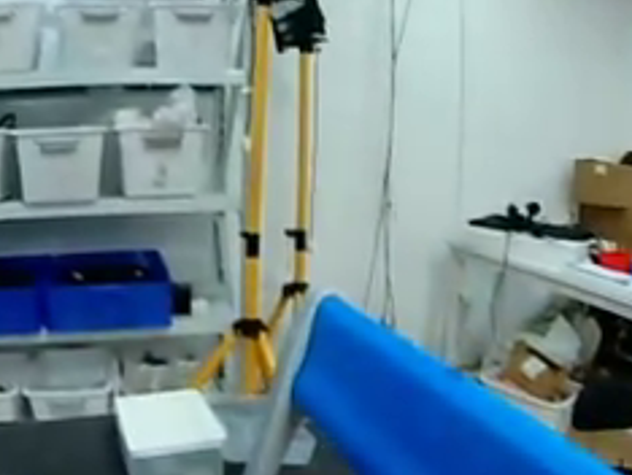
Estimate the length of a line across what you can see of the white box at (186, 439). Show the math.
Actual size: about 11.0 cm
Edges: (121, 451), (225, 433)
Size in the image = sqrt((225 - 121)^2 + (451 - 433)^2) = 106 px
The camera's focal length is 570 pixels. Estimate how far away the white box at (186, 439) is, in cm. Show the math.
Depth = focal length * actual size / size in the image = 570 * 11.0 / 106 = 59.2 cm
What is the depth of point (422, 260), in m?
2.750
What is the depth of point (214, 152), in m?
2.232
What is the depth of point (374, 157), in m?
2.534
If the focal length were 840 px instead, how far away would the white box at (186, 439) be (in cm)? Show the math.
Depth = focal length * actual size / size in the image = 840 * 11.0 / 106 = 87.2 cm
